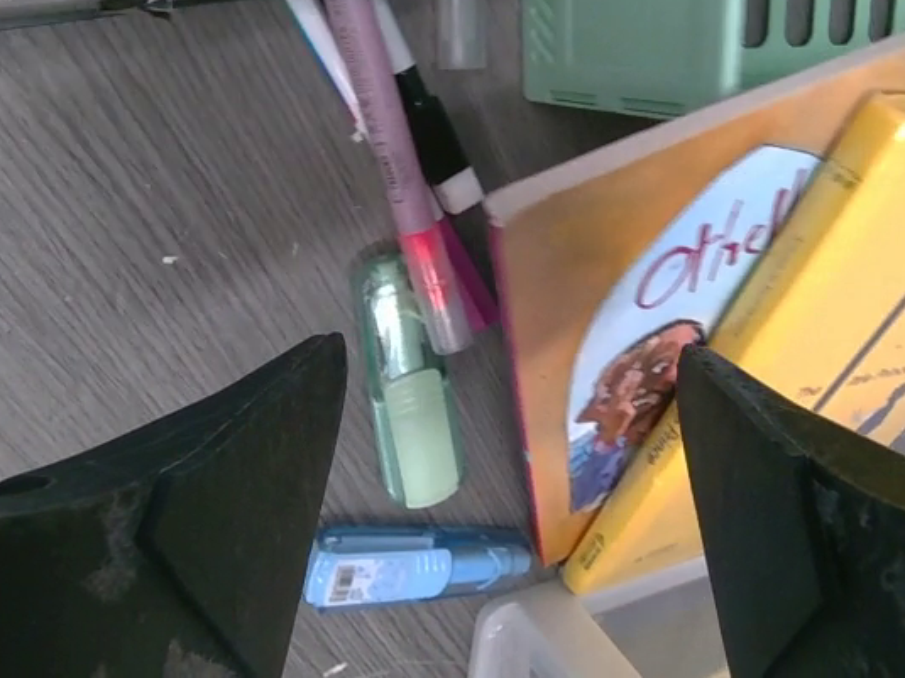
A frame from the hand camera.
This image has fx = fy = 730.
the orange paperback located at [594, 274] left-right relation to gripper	right
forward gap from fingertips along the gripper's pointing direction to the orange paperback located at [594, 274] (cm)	2.4
